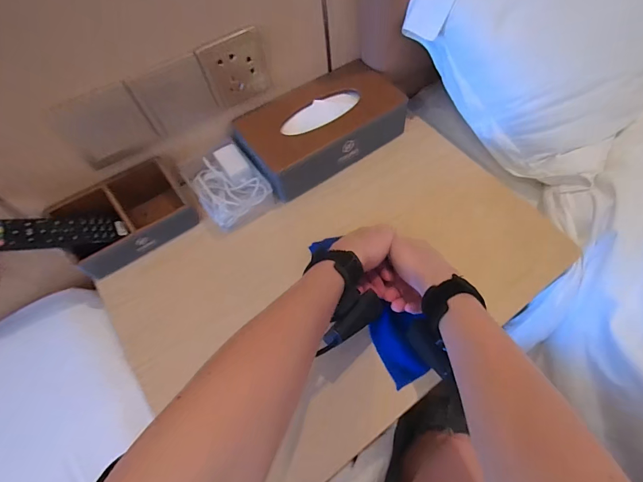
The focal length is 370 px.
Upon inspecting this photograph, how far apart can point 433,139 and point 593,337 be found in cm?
38.2

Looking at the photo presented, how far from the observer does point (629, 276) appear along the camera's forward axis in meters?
0.47

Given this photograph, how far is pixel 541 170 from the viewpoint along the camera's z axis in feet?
1.85

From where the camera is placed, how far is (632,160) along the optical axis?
1.753 ft

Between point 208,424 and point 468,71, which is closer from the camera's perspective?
point 208,424

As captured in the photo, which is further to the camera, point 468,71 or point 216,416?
point 468,71

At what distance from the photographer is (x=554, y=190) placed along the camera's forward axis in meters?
0.54

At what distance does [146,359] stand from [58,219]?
7.94 inches

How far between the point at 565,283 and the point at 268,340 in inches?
17.91

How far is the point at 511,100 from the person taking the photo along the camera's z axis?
0.54 meters

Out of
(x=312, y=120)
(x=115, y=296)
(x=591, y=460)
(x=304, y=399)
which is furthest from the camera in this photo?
(x=312, y=120)

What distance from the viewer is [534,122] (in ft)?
1.77

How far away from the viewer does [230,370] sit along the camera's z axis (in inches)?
8.80

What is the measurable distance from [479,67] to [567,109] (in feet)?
0.49

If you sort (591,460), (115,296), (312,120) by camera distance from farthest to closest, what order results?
(312,120) → (115,296) → (591,460)

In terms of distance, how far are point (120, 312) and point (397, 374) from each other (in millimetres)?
359

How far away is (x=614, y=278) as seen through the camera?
472mm

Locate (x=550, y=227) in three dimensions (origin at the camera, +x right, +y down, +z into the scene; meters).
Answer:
(0.320, -0.019, 0.485)

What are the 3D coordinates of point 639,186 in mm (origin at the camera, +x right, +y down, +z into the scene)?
(471, -81, 503)

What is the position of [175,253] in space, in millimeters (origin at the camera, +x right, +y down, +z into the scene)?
(-197, 17, 525)

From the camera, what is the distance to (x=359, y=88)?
572mm

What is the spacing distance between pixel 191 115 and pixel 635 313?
67.3 centimetres

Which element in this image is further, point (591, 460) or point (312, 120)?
point (312, 120)
